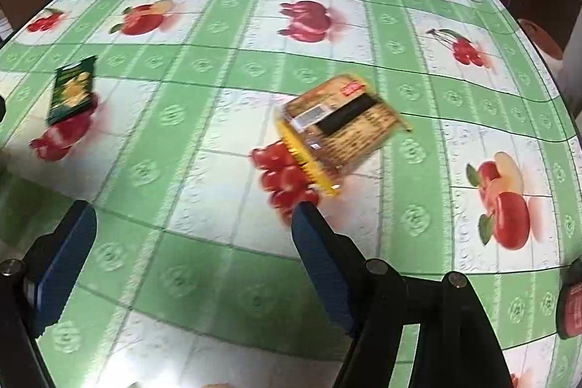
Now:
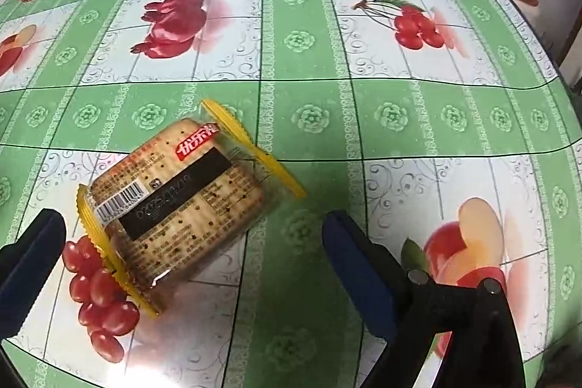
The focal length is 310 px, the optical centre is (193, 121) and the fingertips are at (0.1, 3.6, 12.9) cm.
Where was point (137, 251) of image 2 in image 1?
[329, 144]
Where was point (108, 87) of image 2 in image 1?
[267, 53]
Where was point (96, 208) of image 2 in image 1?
[293, 119]
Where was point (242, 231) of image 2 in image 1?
[380, 145]
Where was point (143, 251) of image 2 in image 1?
[333, 144]
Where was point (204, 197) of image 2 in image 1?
[365, 117]
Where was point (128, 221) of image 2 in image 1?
[321, 125]
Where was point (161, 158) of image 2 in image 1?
[333, 94]
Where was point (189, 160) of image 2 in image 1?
[351, 97]
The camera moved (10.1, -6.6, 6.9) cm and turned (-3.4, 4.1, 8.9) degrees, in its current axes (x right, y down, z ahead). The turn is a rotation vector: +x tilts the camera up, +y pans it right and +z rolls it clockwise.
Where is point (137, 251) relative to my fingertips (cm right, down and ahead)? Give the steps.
Match in image 1: (329, 144)
Lens distortion: too large to triangulate
Depth ≈ 12.6 cm
Right of the camera ≈ -2.5 cm
Down from the camera ≈ 5.7 cm
From the fingertips = (right, down, depth) − fingertips = (-2.5, 5.7, 12.6) − (0.1, 3.6, 12.9) = (-2.6, 2.1, -0.3) cm
Between the fingers? no
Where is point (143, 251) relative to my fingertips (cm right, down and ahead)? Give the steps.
Match in image 1: (333, 144)
Lens distortion: too large to triangulate
Depth ≈ 12.5 cm
Right of the camera ≈ -2.2 cm
Down from the camera ≈ 5.7 cm
From the fingertips = (right, down, depth) − fingertips = (-2.2, 5.7, 12.5) − (0.1, 3.6, 12.9) = (-2.3, 2.1, -0.4) cm
Between the fingers? no
